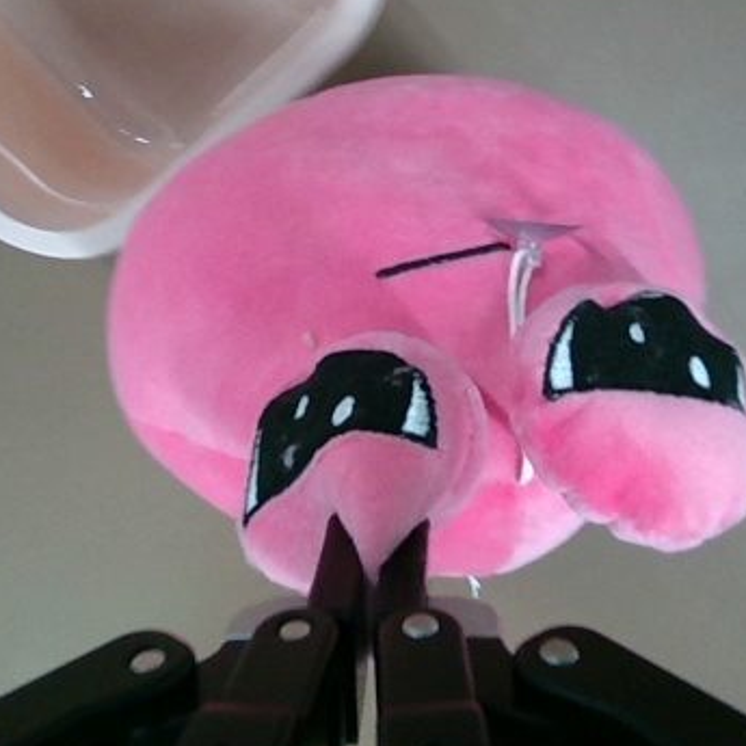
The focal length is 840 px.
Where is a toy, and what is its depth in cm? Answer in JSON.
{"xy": [407, 305], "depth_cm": 20.3}
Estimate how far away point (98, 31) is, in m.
0.501
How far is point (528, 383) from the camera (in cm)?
17.0
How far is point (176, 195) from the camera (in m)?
0.237
